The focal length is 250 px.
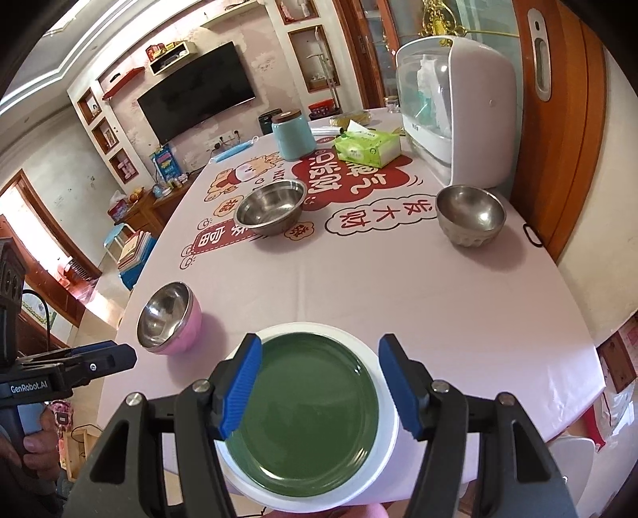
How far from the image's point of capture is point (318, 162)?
1.991ft

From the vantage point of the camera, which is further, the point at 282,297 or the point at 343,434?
the point at 282,297

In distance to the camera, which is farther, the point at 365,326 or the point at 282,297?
the point at 282,297

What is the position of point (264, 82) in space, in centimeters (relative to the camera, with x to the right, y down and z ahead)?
(-48.4, -168.9, 161.3)

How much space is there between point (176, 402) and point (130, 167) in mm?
3050

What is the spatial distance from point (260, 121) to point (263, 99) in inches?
11.02

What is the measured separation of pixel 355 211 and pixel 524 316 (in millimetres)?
331

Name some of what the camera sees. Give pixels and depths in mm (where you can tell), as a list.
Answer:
- green plate [307,414]: 211 mm
- small steel bowl [469,215]: 317 mm
- wooden door [558,120]
- wide steel bowl [269,206]: 499 mm
- larger white plate [383,399]
- pink steel-lined bowl [168,319]: 338 mm

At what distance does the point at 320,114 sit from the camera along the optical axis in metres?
1.587

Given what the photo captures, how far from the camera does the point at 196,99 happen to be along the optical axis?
5.194 feet

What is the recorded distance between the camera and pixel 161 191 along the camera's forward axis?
2.068m

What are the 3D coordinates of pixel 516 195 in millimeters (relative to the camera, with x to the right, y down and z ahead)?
(397, -161, 355)

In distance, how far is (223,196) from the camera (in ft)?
2.117

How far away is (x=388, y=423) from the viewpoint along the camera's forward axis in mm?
199

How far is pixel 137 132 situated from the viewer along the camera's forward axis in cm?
168.1

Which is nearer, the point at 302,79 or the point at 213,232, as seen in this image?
the point at 213,232

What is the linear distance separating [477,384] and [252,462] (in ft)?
0.826

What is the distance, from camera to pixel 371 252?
14.30 inches
